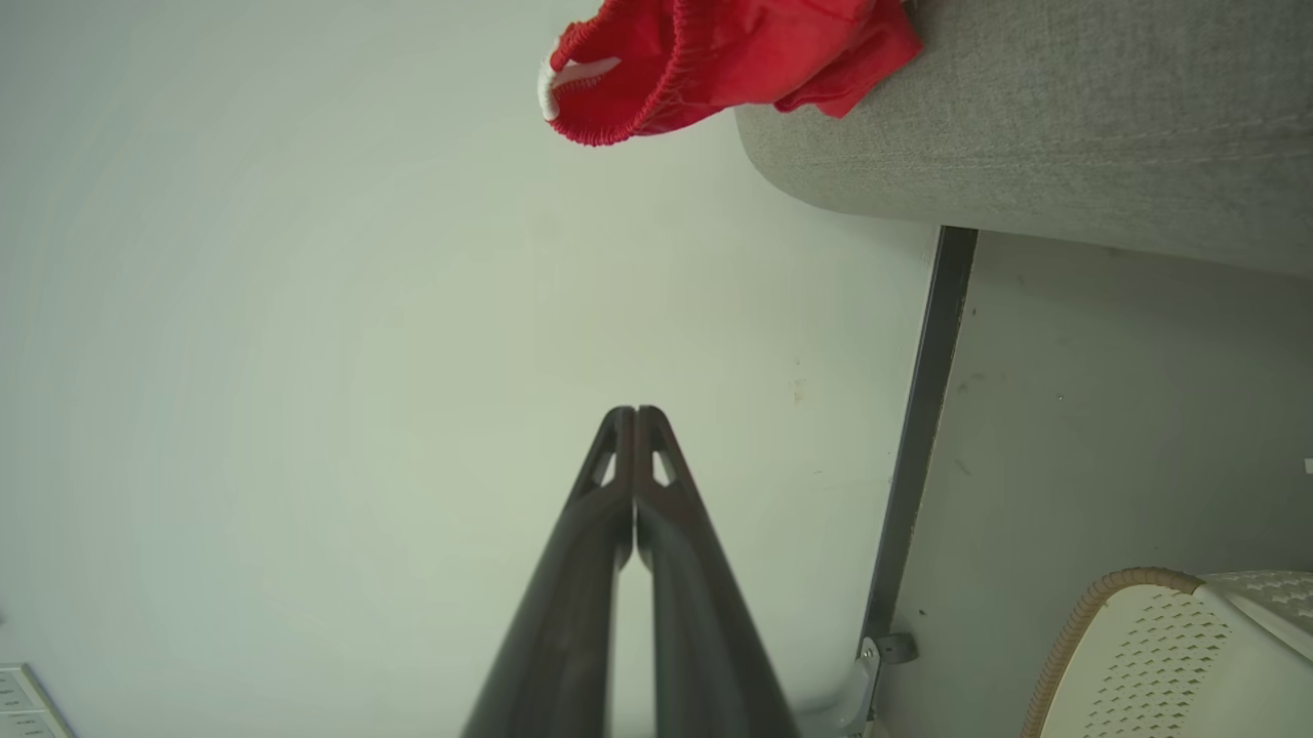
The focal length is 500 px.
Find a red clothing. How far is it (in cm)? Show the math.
Location: (672, 59)
Edge pixels: (541, 80), (913, 35)
Apparent size = sqrt((913 - 541)^2 + (80 - 35)^2) = 375 px
True size ≈ 13.4 cm
Depth = focal length * true size / apparent size = 500 * 13.4 / 375 = 17.9 cm
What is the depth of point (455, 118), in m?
0.461
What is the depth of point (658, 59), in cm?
18.8
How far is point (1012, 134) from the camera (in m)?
0.162
